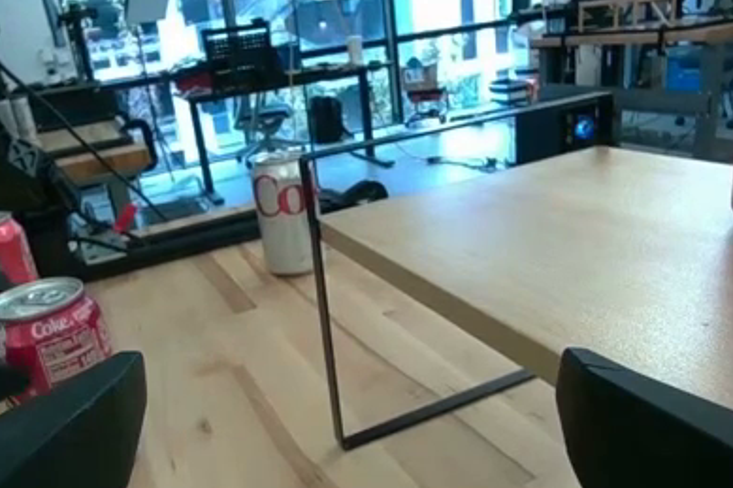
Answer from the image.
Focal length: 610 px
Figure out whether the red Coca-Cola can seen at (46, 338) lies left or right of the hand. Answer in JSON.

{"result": "left"}

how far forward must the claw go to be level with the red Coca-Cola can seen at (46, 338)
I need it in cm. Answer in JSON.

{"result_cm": 19.5}

